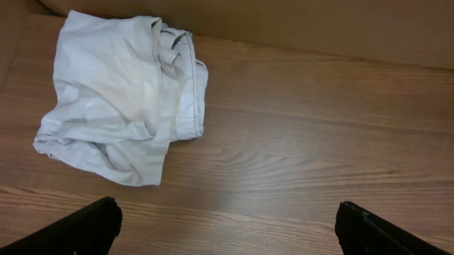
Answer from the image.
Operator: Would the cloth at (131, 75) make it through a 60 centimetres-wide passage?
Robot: yes
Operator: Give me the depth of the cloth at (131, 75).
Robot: 40.2 centimetres
